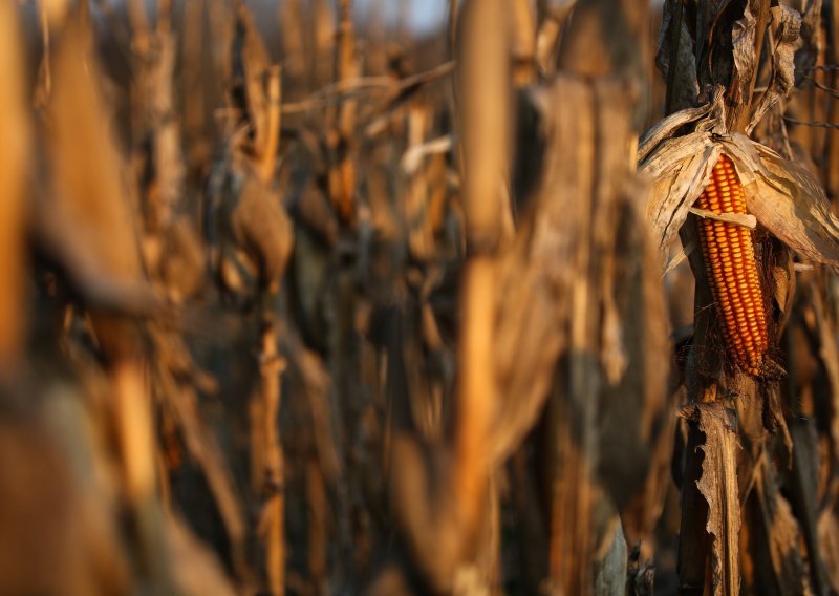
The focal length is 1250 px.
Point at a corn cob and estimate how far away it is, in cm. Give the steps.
Pixel: (733, 269)
Opposite edges: (721, 155), (752, 374)
Size in pixels = sqrt((752 - 721)^2 + (374 - 155)^2) = 221 px
True size: about 18.0 cm
Distance = focal length * true size / size in pixels = 1250 * 18.0 / 221 = 101.8 cm
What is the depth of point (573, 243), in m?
0.760
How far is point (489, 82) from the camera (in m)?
0.668
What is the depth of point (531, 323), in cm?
73.0
